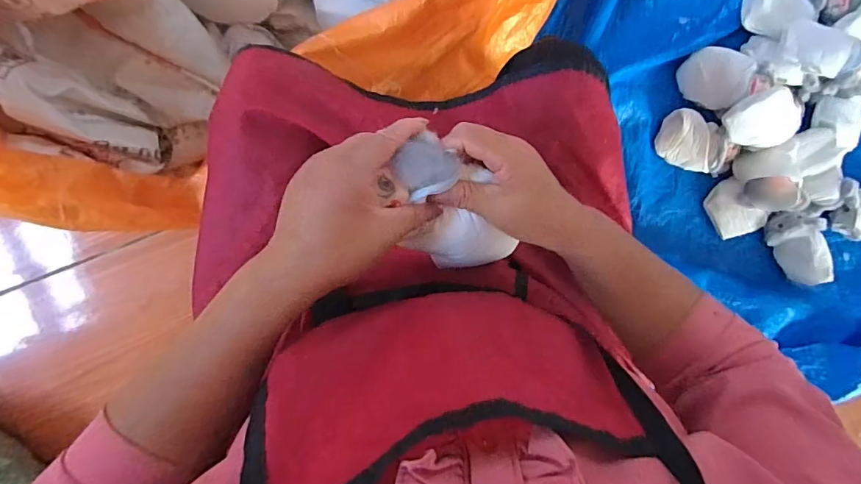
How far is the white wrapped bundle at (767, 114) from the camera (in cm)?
87.5
